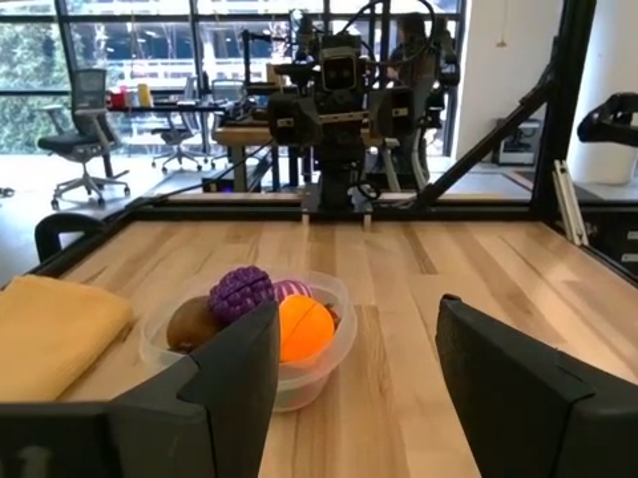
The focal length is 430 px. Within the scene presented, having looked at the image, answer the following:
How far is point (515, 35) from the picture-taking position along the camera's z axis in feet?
13.374

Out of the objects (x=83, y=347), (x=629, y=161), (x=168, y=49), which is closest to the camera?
(x=83, y=347)

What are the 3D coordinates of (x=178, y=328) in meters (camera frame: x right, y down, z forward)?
(-0.117, 0.075, 0.357)

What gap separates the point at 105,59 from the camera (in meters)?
4.333

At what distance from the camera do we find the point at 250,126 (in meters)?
1.995

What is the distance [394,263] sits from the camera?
0.592 metres

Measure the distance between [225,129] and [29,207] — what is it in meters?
2.919

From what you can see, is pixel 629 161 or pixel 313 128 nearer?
pixel 313 128

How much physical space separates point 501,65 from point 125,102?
3.494 metres

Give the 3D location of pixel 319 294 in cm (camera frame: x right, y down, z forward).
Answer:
(0.1, 5.4, 42.1)

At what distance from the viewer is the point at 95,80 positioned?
141.92 inches

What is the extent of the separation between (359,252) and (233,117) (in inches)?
67.58

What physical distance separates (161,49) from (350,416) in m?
4.739

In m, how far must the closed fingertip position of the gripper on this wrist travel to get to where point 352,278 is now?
0.440

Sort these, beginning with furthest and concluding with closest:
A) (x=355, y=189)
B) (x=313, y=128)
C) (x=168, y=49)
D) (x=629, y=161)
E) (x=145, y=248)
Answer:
(x=168, y=49), (x=629, y=161), (x=355, y=189), (x=145, y=248), (x=313, y=128)

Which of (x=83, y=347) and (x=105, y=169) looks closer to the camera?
(x=83, y=347)

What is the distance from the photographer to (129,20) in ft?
13.841

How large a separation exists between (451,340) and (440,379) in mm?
295

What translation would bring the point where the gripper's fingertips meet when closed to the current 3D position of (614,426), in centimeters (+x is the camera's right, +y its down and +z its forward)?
(2.5, 0.2, -6.0)

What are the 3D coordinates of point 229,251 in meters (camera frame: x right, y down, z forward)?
(-0.131, 0.019, 0.630)

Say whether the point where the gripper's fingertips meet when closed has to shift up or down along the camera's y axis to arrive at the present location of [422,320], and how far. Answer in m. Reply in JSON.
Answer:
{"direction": "down", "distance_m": 0.065}

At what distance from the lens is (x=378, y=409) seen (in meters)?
0.331

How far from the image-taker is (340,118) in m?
0.572

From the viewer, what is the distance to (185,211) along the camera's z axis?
768 millimetres

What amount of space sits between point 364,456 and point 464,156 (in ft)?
1.866

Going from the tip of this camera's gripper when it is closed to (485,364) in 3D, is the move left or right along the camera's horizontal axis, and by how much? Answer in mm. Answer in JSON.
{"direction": "right", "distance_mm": 22}
